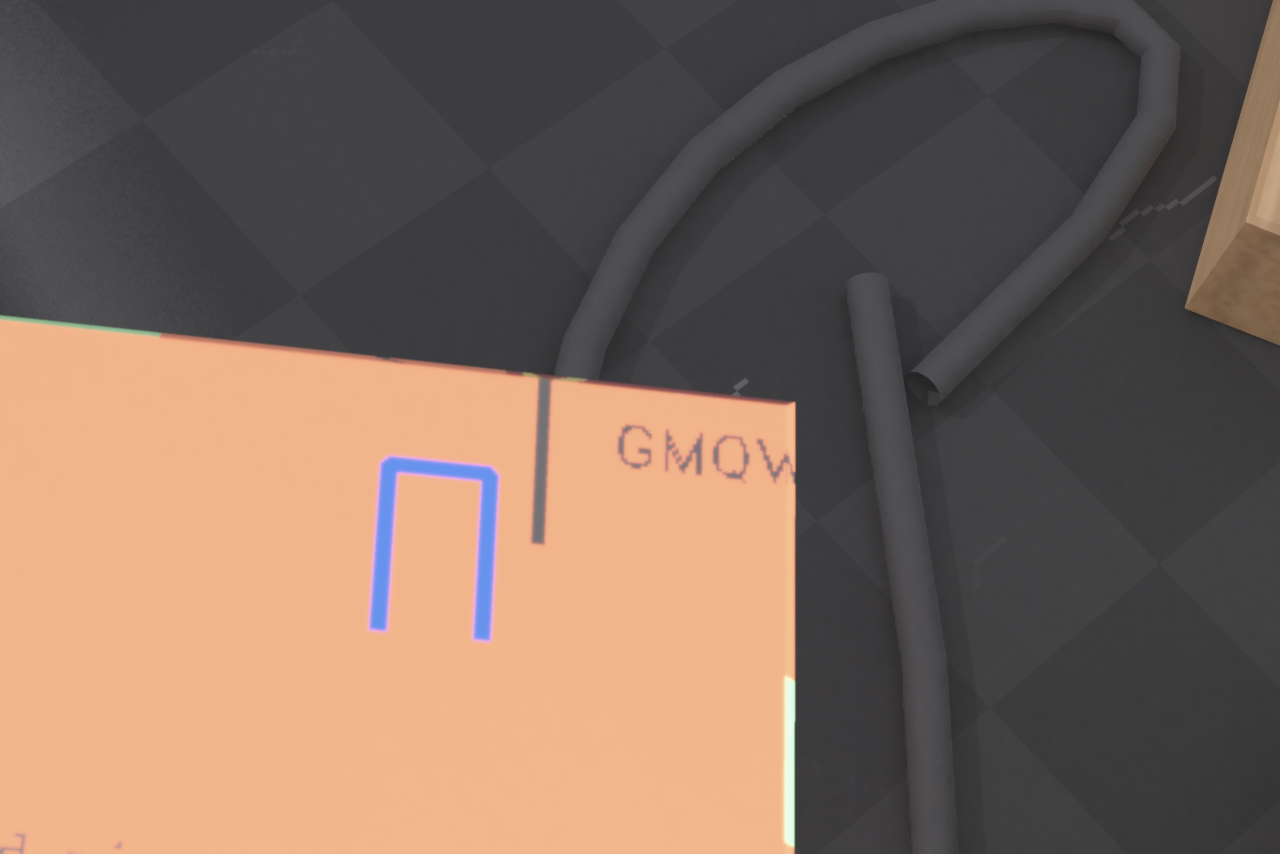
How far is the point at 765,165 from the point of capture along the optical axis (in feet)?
1.481

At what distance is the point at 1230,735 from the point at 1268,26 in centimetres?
11.5

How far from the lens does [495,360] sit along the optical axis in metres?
0.429

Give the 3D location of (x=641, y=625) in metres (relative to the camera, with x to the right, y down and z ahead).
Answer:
(0.000, 0.014, 0.214)

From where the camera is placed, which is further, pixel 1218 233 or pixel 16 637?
pixel 1218 233

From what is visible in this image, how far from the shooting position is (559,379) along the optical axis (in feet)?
0.727

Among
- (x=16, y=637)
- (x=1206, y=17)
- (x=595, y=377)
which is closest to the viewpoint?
(x=16, y=637)

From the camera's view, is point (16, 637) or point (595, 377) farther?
point (595, 377)

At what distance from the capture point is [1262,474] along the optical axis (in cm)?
44.4

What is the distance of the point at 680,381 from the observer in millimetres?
433

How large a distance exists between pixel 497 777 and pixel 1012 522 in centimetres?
23.4

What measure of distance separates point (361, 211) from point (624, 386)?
21.8cm

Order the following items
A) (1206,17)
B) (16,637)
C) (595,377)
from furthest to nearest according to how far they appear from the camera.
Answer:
(1206,17) → (595,377) → (16,637)

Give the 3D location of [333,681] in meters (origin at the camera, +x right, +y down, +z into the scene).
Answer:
(-0.020, 0.017, 0.208)

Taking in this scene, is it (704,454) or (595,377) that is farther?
(595,377)

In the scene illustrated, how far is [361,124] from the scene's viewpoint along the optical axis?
44.2 cm

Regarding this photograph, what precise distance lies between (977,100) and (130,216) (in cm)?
12.6

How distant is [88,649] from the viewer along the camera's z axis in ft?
0.675

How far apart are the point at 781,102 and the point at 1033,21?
4.4 centimetres

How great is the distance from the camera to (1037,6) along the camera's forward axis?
466 mm

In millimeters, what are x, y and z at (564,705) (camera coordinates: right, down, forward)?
(-5, 19, 210)

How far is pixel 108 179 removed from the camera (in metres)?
0.431

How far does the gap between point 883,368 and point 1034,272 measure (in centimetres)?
2.9
